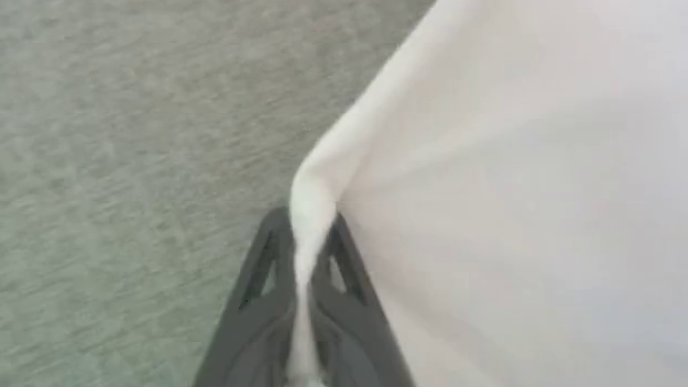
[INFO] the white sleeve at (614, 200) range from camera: 10.5 cm
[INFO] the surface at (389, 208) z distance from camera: 10.3 cm
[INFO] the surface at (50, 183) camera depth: 10.1 cm
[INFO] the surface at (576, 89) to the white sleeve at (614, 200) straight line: 2.2 cm
